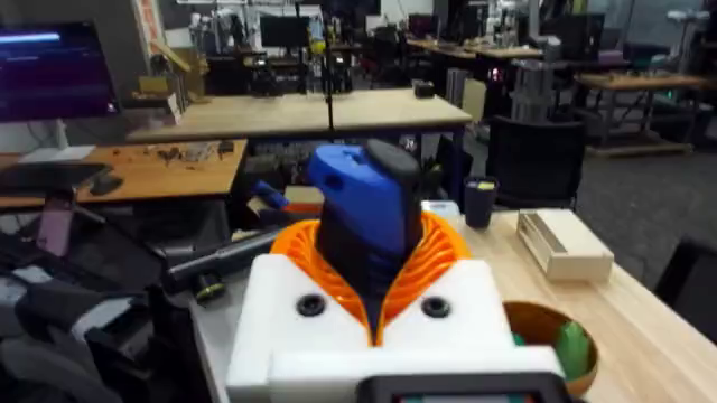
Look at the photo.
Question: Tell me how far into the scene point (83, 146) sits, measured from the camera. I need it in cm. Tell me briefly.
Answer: The camera sees point (83, 146) at a depth of 218.6 cm.

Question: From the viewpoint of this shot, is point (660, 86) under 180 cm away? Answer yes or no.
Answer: No

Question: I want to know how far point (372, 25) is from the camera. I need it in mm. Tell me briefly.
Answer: In camera coordinates, point (372, 25) has a depth of 5588 mm.

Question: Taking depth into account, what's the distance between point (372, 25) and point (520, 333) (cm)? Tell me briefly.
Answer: A straight line from point (372, 25) to point (520, 333) would be 562.9 cm long.

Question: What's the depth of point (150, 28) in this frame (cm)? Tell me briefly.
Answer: Point (150, 28) has a depth from the camera of 349.2 cm.

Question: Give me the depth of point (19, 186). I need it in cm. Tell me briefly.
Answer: Seen from the camera, point (19, 186) lies at a depth of 151.4 cm.

